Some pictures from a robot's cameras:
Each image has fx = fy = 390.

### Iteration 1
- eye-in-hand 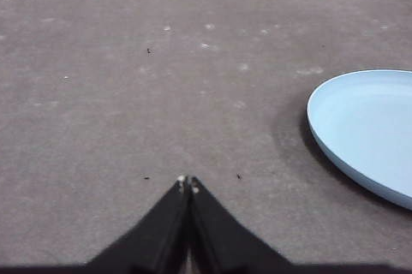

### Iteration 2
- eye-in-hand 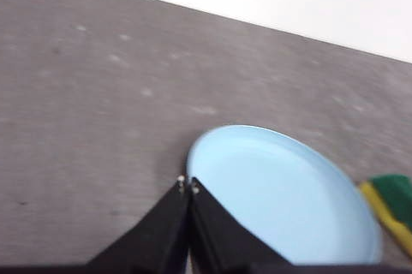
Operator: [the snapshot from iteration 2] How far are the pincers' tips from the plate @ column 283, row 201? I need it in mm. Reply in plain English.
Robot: Estimated at 310 mm.
